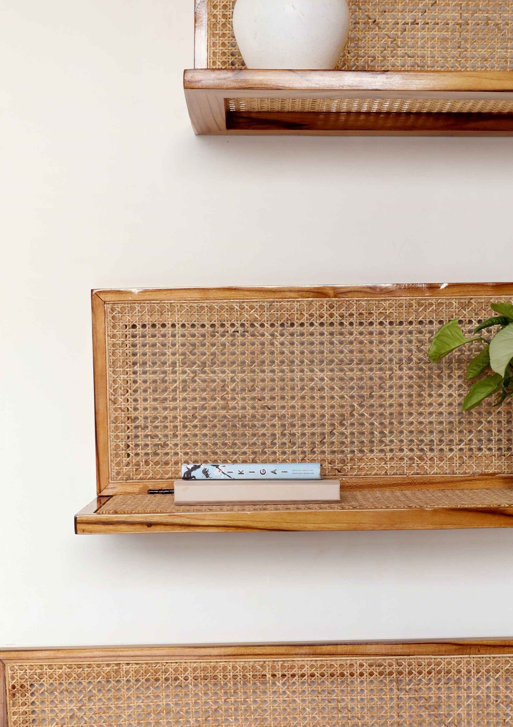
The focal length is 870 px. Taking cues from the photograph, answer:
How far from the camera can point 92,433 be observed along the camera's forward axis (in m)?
1.36

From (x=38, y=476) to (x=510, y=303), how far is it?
2.53 ft

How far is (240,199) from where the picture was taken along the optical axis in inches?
53.4

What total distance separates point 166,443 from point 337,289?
35cm

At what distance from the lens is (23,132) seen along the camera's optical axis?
1370 millimetres

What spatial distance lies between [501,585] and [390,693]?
241 millimetres

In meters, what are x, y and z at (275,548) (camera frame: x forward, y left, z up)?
(1.34, -0.03, -0.29)

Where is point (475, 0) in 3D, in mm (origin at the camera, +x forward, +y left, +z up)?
(1330, -329, 542)

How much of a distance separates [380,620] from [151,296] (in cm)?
61

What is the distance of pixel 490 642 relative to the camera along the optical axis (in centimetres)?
130

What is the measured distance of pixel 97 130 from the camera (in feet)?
4.48

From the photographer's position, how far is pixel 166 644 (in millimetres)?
1336

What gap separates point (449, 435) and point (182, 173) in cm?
57

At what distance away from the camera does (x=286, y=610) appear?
1331mm

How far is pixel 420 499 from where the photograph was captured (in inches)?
47.3

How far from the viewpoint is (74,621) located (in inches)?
52.9

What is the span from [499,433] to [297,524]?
392 millimetres

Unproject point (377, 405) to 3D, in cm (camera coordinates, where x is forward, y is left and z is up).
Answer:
(132, -18, -6)
